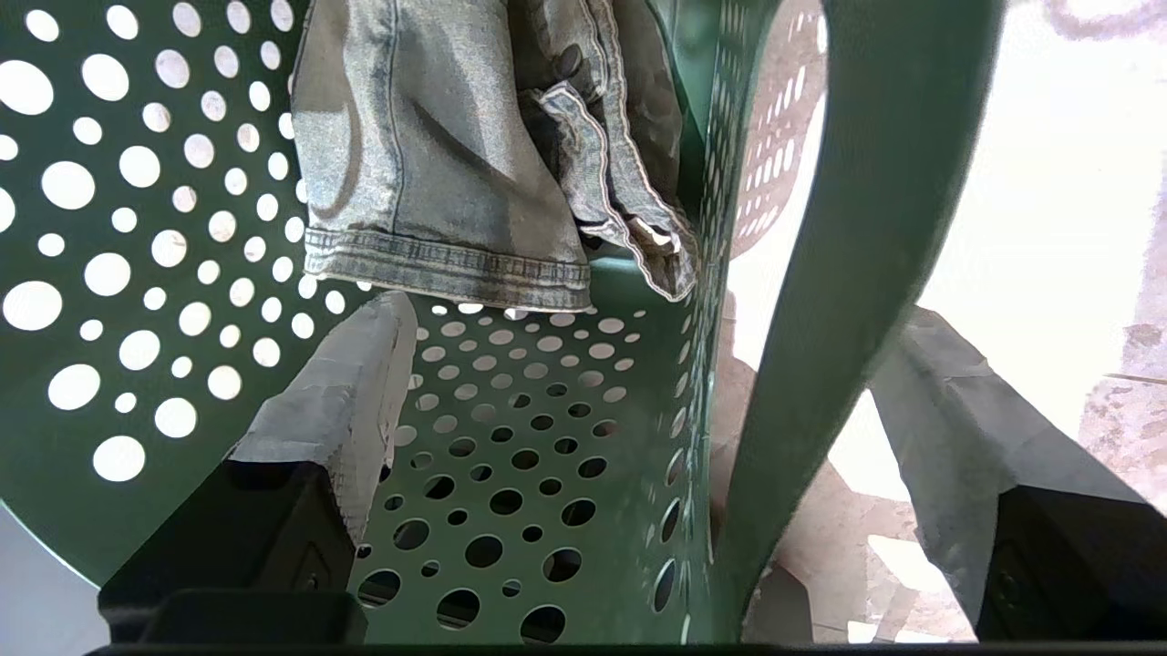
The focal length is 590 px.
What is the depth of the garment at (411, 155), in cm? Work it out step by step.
Physical size ≈ 13.8 cm
Endpoints: (299, 155), (539, 155)
Size in pixels = 539 - 299 = 240 px
Distance from the camera = focal length × physical size / size in pixels = 590 × 13.8 / 240 = 33.9 cm
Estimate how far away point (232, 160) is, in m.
0.305
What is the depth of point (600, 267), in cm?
41.9
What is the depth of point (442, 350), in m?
0.417
